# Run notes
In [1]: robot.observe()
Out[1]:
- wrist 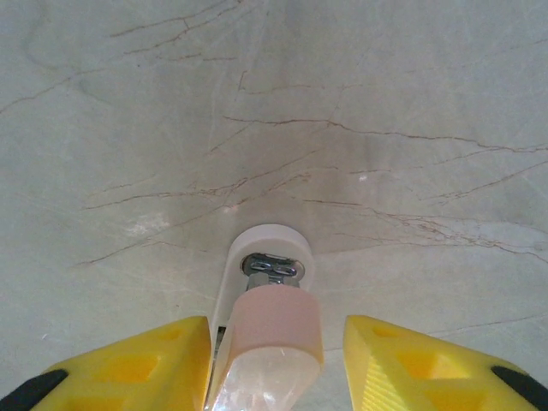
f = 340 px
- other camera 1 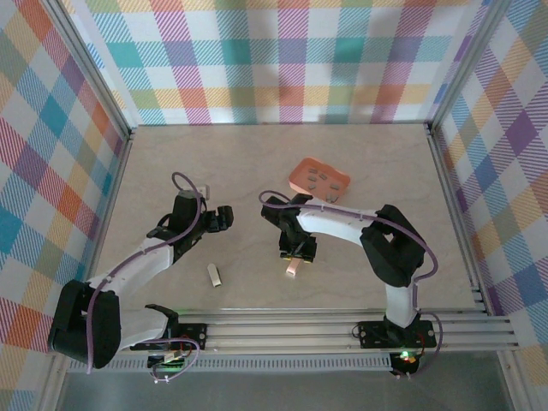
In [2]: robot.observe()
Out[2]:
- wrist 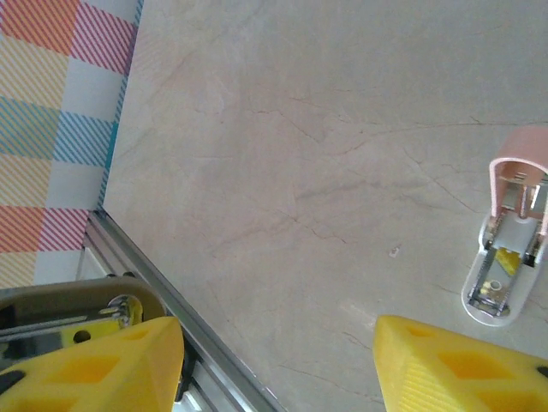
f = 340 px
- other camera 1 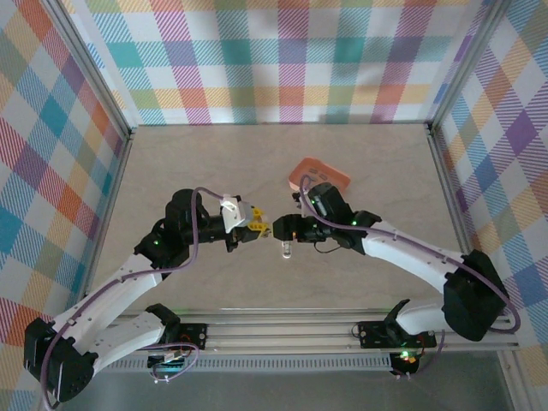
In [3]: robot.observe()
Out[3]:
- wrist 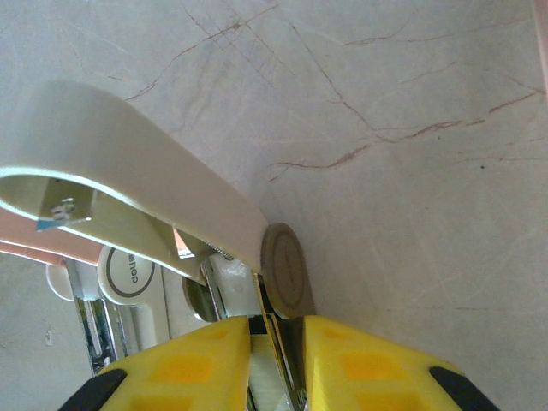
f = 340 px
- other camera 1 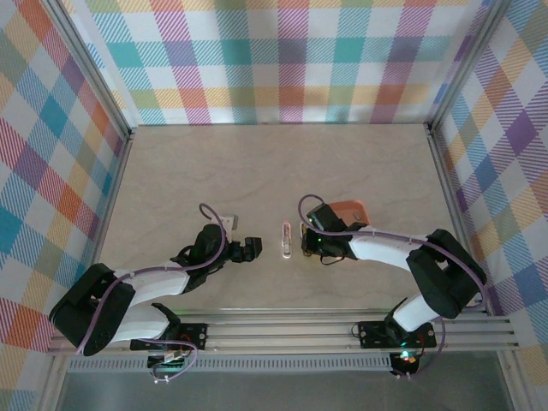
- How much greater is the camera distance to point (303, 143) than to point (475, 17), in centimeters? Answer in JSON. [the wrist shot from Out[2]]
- {"estimate_cm": 8.7}
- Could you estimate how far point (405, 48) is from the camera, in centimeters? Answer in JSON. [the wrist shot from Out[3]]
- {"estimate_cm": 8.7}
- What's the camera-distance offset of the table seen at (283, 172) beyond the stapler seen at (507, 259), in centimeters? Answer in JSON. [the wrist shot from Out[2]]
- {"estimate_cm": 12.9}
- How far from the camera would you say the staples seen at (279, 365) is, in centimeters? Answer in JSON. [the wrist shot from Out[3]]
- {"estimate_cm": 9.1}
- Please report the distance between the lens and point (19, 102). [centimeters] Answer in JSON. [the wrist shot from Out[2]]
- {"estimate_cm": 52.0}
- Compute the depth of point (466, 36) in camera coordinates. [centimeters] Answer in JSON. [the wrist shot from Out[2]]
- {"estimate_cm": 20.1}
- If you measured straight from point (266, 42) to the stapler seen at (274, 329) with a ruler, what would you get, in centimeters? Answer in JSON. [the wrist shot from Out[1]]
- {"estimate_cm": 6.7}
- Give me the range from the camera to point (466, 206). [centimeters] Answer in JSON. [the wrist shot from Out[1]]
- {"estimate_cm": 10.5}
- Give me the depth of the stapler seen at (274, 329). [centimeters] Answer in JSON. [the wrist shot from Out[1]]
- {"estimate_cm": 7.6}
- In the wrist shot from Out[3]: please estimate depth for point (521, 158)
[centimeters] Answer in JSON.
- {"estimate_cm": 8.0}
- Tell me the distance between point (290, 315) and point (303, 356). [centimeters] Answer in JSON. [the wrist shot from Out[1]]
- {"estimate_cm": 0.9}
